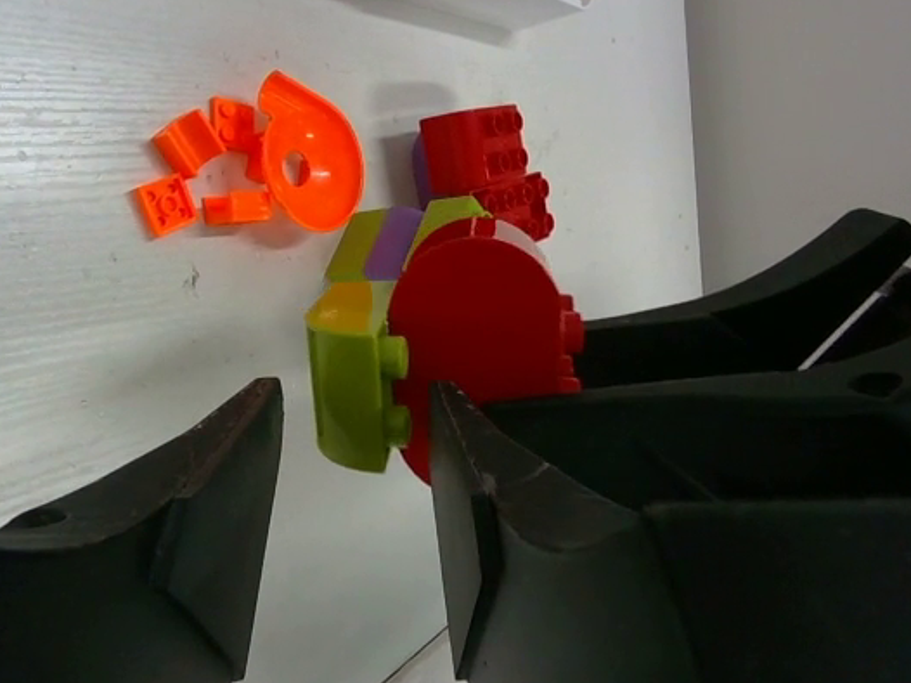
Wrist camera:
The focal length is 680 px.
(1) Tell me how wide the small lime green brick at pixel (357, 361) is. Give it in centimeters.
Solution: About 2 cm across.
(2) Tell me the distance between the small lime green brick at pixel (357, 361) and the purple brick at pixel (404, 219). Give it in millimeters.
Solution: About 122 mm.
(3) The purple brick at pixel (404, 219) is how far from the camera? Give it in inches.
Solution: Close to 10 in.
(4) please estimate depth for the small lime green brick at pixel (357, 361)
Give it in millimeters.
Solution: Depth: 143 mm.
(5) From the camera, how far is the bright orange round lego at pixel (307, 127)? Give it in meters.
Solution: Looks like 0.24 m.
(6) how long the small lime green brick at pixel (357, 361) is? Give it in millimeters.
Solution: I'd say 45 mm.
